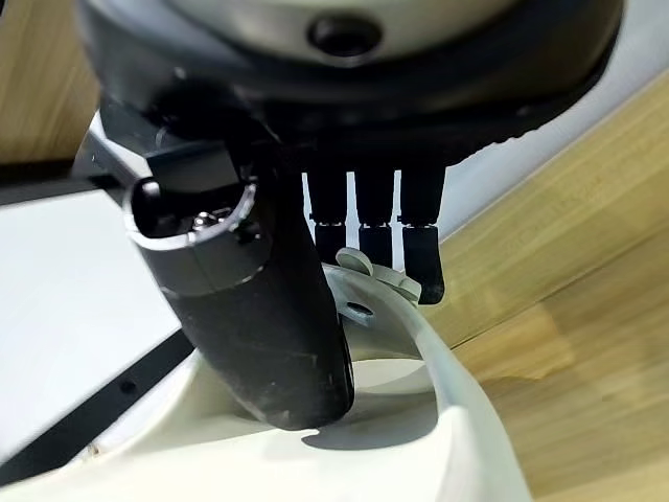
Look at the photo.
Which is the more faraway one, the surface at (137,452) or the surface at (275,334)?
In terms of distance to the camera, between the surface at (137,452) and the surface at (275,334) the larger belongs to the surface at (137,452).
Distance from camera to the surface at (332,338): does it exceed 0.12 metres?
no
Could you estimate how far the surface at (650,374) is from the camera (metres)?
In this image, the depth of the surface at (650,374) is roughly 0.158 metres.
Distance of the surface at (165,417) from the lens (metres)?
Looking through the camera, the surface at (165,417) is about 0.101 metres away.
